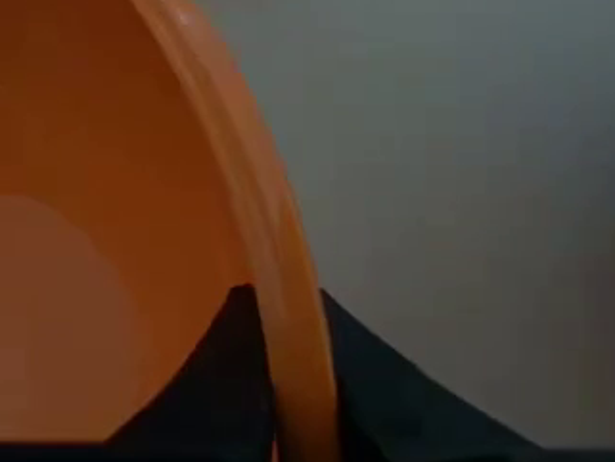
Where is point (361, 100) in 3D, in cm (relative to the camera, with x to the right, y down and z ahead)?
(2.6, -6.6, 31.9)

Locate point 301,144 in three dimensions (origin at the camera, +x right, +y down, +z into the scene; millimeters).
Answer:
(-4, -43, 312)

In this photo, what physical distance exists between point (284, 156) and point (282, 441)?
0.242 metres

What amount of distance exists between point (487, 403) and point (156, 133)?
17.0 centimetres

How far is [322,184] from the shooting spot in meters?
0.298

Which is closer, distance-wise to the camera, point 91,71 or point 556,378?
point 91,71

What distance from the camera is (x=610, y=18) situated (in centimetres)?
31.4

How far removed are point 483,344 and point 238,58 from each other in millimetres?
203

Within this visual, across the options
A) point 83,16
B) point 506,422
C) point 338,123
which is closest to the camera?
point 83,16

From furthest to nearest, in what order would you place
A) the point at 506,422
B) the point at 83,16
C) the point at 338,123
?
the point at 338,123, the point at 506,422, the point at 83,16

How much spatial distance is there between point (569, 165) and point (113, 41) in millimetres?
219

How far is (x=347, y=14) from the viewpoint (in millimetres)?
352

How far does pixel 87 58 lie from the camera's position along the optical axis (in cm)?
12.6

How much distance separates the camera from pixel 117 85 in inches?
4.93

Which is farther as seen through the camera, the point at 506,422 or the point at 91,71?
the point at 506,422

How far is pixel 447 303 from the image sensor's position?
259 mm

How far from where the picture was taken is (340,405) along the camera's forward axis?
0.073 meters

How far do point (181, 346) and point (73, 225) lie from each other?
41 mm

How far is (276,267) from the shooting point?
0.079 m

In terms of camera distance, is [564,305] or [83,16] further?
[564,305]

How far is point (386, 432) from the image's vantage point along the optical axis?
64 millimetres

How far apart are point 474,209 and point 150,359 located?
0.178m

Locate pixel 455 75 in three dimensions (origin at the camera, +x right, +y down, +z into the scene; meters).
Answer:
(0.071, -0.077, 0.317)
